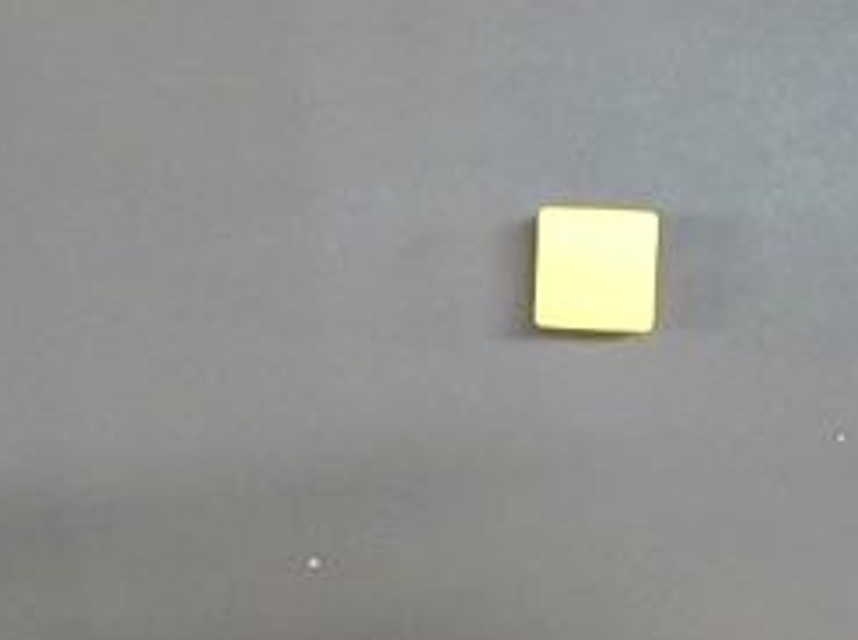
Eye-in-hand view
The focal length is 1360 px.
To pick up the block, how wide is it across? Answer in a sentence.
It measures about 0.052 m.

